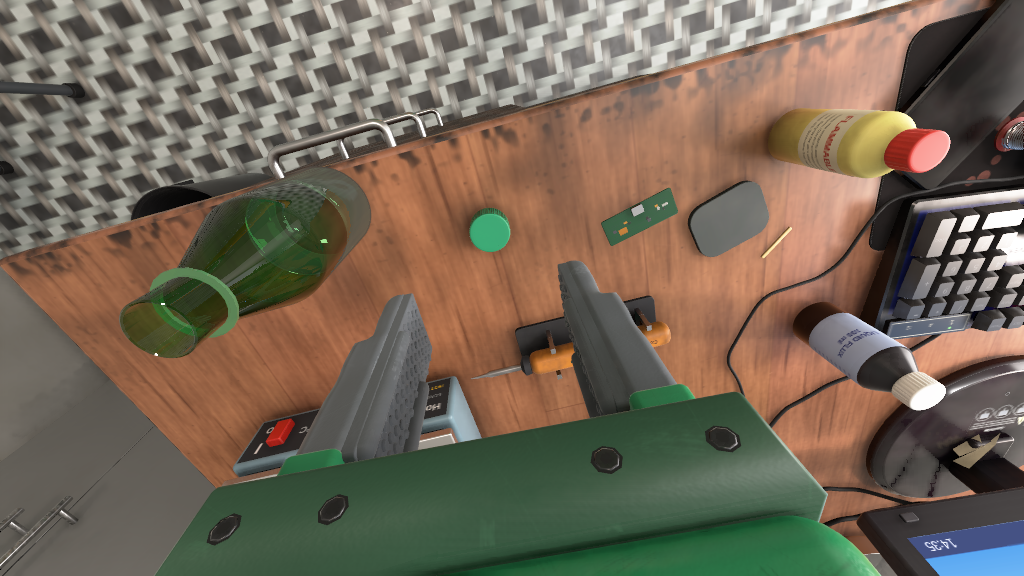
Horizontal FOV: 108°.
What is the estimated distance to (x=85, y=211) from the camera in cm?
99.2

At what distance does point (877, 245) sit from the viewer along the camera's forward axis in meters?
0.331

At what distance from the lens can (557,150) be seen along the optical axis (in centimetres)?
28.0

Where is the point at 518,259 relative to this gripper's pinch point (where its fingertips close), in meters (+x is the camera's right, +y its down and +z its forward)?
(0.014, -0.032, 0.165)

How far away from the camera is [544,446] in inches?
2.43

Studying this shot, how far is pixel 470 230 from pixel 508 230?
2.9 centimetres

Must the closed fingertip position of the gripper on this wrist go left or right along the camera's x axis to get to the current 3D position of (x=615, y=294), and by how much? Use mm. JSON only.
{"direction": "right", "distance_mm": 40}

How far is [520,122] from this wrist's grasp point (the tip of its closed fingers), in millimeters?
173

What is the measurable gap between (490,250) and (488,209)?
3.2 centimetres

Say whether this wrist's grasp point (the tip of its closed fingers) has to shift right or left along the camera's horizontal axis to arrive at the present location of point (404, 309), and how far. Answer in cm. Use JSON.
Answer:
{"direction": "left", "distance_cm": 3.1}

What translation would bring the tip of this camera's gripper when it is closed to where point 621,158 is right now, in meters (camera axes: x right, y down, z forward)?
(0.091, -0.107, 0.133)

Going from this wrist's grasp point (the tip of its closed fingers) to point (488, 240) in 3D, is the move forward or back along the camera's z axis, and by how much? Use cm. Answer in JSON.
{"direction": "forward", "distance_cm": 13.7}

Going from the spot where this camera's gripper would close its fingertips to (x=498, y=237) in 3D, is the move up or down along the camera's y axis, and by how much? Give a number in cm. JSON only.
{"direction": "up", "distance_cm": 4.7}

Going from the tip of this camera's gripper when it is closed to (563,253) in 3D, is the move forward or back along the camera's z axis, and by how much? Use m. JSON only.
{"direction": "forward", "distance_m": 0.165}

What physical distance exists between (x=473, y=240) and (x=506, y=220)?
30mm

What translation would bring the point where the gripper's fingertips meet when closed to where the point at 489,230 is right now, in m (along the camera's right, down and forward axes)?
(-0.009, -0.052, 0.134)

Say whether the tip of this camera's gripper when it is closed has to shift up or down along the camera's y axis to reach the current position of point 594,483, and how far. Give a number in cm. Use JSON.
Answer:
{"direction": "down", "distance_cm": 2.0}

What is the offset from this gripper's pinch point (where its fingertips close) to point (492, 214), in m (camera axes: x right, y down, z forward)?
(-0.006, -0.063, 0.128)

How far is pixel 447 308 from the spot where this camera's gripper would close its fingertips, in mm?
189

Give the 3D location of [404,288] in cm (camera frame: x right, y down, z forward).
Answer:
(-9.2, 0.0, 32.4)
